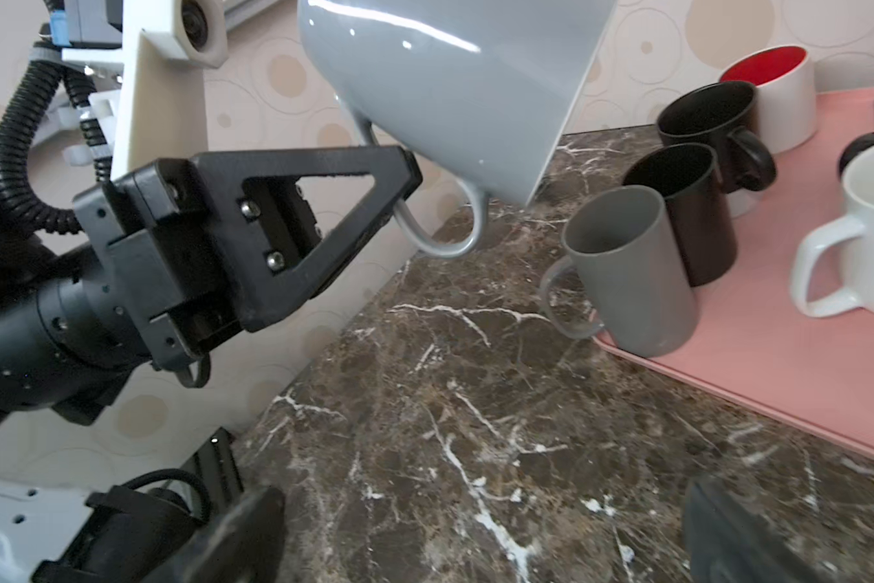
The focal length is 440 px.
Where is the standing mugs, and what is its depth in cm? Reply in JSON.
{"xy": [627, 275], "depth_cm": 31.8}
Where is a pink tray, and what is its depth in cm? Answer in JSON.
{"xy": [871, 408], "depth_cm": 26.4}
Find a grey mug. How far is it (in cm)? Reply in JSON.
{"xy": [453, 52], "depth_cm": 13.9}
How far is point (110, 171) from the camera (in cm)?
17.7
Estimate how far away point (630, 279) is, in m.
0.319
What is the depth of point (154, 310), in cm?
14.8
